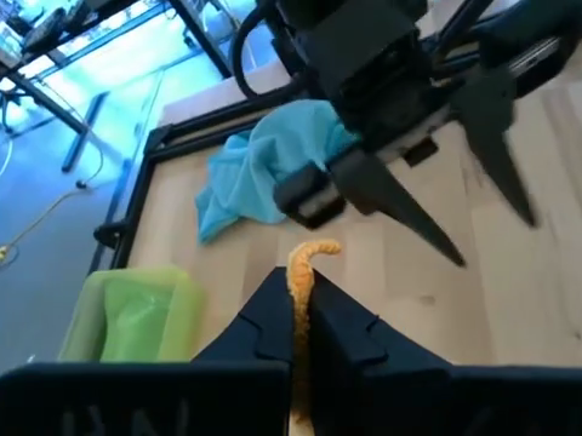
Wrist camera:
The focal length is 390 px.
What's the depth of the surface at <198, 21> in this frame in m? Answer in JSON.

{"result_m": 2.15}

Along the optical axis, what's the offset from the surface at <477, 252> to the surface at <28, 35> in m? Answer in JSON.

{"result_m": 1.60}

Find the distance between the surface at <28, 35> and the surface at <117, 108>. I need it in m. Answer in JSON.

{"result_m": 1.07}

What's the z-distance of the surface at <117, 108> from the camera in m? Answer in JSON.

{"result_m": 3.09}

